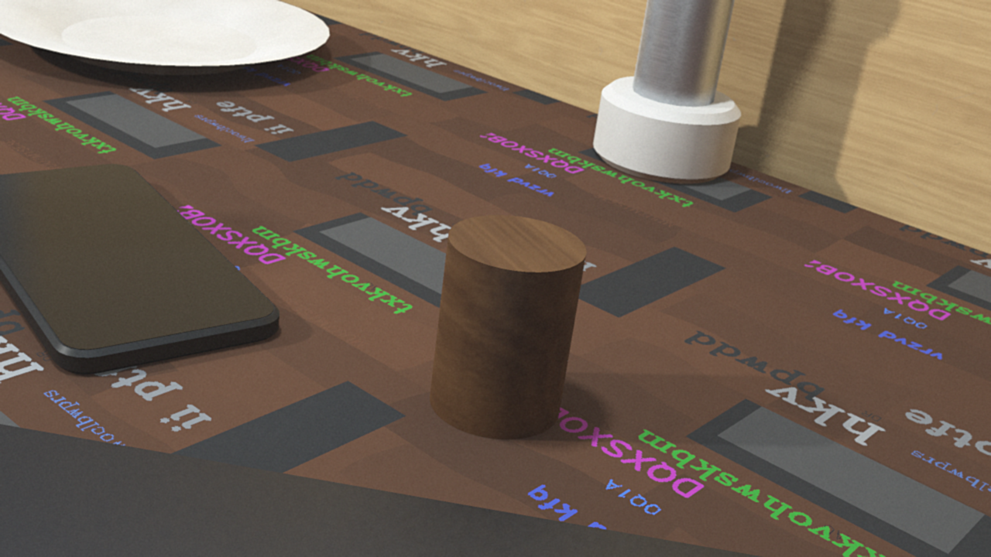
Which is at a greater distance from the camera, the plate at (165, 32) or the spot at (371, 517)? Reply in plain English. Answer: Of the plate at (165, 32) and the spot at (371, 517), the one farther from the camera is the plate at (165, 32).
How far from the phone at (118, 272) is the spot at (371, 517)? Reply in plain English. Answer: The real-world distance between the spot at (371, 517) and the phone at (118, 272) is approximately 6.1 inches.
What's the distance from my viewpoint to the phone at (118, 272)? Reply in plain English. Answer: The z-distance from the camera to the phone at (118, 272) is 15.4 inches.
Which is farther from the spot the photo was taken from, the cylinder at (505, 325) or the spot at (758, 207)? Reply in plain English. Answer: Of the pair the cylinder at (505, 325) and the spot at (758, 207), the one farther out is the spot at (758, 207).
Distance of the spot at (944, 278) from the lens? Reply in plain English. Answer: From the lens, the spot at (944, 278) is about 19.6 inches away.
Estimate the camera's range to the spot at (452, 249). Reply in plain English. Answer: The spot at (452, 249) has a depth from the camera of 13.1 inches.
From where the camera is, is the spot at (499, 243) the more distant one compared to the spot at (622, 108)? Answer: no
